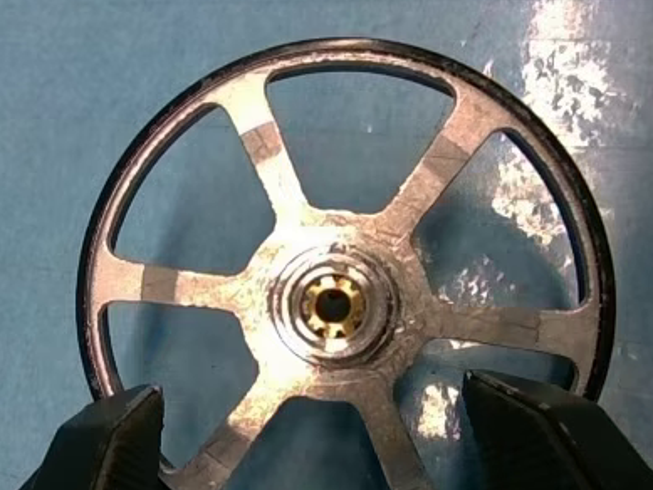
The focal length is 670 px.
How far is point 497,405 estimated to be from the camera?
96 millimetres

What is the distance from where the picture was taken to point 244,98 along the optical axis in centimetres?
10.6

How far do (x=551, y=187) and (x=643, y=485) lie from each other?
5.1 cm

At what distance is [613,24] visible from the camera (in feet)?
0.444

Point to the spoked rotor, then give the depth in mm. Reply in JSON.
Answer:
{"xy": [344, 301], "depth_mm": 102}

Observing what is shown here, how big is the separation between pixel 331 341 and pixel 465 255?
0.035m

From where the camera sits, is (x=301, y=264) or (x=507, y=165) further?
(x=507, y=165)

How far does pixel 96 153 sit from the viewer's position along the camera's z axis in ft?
0.475

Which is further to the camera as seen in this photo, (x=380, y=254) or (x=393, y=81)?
(x=393, y=81)

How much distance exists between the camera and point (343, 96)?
0.138 meters

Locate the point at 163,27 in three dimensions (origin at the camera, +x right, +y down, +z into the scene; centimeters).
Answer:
(-3.7, -5.0, 15.3)

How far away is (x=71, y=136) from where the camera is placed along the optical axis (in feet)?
0.484

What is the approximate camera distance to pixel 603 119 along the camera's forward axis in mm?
129

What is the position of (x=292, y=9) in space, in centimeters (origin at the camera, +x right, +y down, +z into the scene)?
(-0.8, -5.1, 14.8)

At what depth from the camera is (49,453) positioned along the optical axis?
74mm

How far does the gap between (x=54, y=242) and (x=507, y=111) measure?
9.5cm

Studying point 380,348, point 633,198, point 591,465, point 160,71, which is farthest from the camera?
point 160,71

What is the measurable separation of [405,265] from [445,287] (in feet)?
0.066
